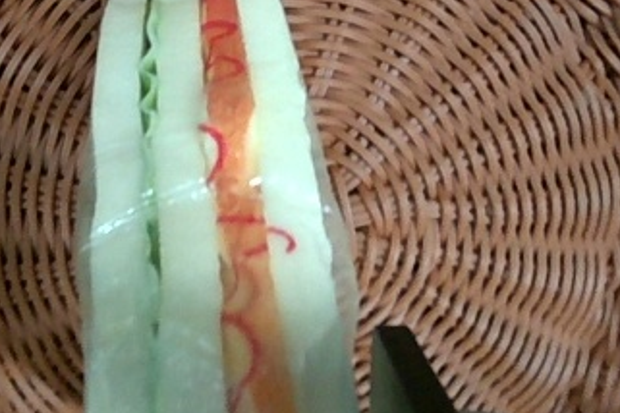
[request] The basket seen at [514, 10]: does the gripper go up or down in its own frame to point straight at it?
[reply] up
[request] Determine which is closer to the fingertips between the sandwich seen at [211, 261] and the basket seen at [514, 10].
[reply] the sandwich
